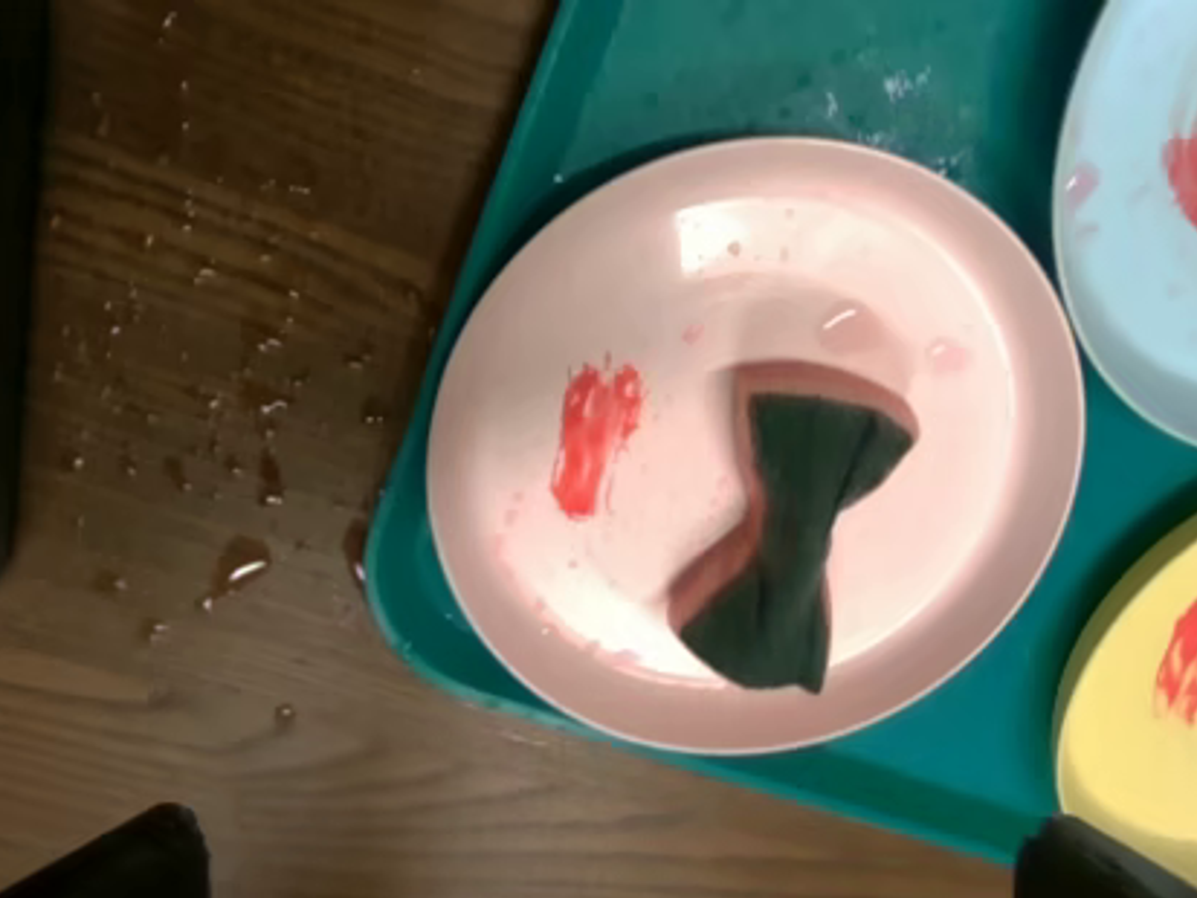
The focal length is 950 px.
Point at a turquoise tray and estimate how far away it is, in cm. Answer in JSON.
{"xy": [923, 76], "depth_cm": 24.4}
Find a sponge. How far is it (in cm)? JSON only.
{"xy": [827, 430], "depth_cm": 25.0}
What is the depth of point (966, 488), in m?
0.291
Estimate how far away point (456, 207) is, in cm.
25.3
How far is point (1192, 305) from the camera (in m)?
0.269
